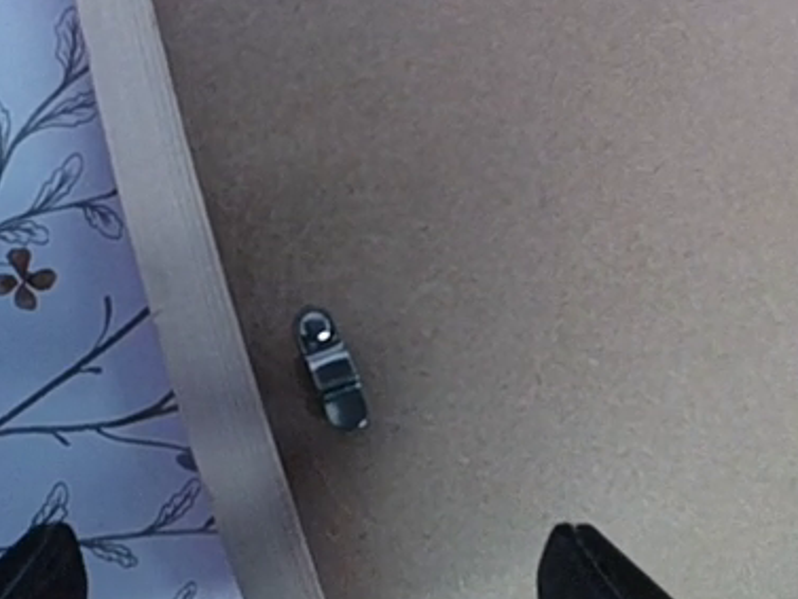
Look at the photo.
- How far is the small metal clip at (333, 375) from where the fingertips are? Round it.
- That's about 4 cm.
